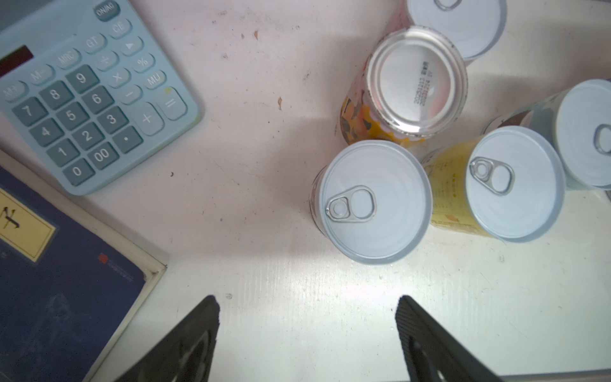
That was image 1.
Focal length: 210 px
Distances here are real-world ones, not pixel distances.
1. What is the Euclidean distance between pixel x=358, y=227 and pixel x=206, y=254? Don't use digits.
Thirteen centimetres
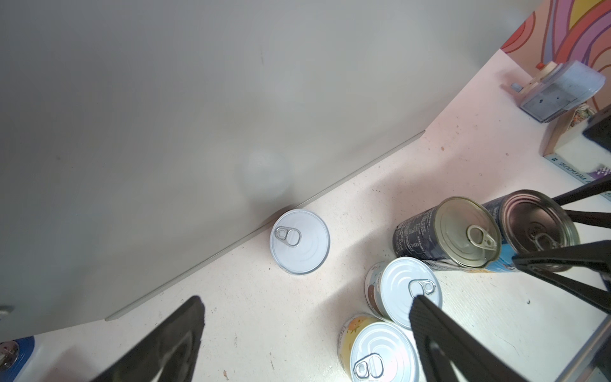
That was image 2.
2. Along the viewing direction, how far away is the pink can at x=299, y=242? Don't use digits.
Twenty-six centimetres
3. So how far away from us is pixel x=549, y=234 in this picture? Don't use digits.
Twenty-four centimetres
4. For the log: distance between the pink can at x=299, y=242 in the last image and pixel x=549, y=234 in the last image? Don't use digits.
Twenty-eight centimetres
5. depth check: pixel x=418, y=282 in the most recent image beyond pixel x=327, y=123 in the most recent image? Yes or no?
Yes
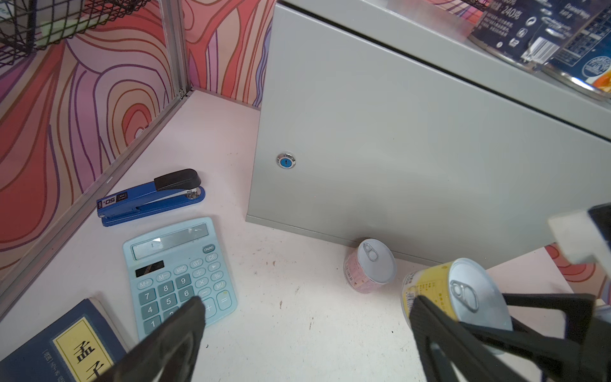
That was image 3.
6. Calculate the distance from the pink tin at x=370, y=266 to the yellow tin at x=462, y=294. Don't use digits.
Eighteen centimetres
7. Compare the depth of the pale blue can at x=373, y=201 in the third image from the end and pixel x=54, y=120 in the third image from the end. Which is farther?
Pixel x=54, y=120 in the third image from the end
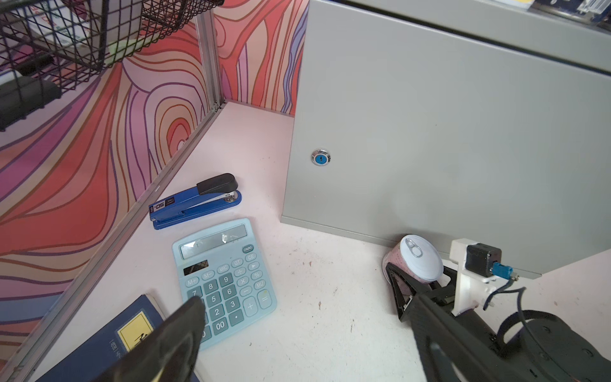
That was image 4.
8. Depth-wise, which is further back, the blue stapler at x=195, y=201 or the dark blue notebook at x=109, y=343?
The blue stapler
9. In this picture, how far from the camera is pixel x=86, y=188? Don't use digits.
Thirty-four centimetres
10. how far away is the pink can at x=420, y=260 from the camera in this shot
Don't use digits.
Thirty-five centimetres
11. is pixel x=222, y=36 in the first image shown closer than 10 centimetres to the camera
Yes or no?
No
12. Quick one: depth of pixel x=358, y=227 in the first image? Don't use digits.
Thirteen centimetres
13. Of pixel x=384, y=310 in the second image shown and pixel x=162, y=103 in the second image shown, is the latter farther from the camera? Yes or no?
No
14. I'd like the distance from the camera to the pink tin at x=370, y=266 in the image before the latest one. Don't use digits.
Thirty-seven centimetres
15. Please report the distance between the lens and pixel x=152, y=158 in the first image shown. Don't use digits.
Eighteen centimetres
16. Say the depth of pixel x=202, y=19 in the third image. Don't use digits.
Fifty-two centimetres
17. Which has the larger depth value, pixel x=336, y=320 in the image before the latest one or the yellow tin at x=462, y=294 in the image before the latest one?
Pixel x=336, y=320 in the image before the latest one
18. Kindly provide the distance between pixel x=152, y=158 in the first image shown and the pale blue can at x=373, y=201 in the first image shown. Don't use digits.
Nineteen centimetres
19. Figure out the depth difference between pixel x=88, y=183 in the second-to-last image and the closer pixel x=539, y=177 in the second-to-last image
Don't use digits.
Thirteen centimetres
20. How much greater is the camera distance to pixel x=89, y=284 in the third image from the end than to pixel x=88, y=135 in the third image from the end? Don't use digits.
Nine centimetres
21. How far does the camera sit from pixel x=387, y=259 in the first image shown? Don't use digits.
Thirteen centimetres
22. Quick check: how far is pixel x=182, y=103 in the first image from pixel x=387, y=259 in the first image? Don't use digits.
Nineteen centimetres
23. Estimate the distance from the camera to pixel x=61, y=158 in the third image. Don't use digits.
Thirty-five centimetres
